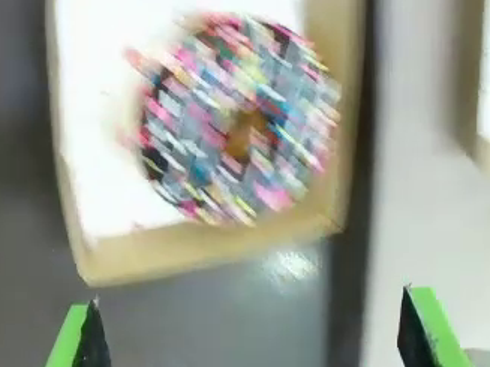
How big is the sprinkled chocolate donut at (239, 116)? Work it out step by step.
Actual size ≈ 8.9 cm
Opposite edges: (211, 221), (263, 23)
Apparent size = √((263 - 211)² + (221 - 23)²) = 205 px
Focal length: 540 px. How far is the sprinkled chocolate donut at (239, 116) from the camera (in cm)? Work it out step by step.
Depth = focal length · actual size / apparent size = 540 · 8.9 / 205 = 23.4 cm
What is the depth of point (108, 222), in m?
0.25
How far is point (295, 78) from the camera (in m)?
0.23
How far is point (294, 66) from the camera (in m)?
0.23
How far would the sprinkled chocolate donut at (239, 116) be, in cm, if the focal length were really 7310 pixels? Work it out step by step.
Depth = focal length · actual size / apparent size = 7310 · 8.9 / 205 = 317.4 cm
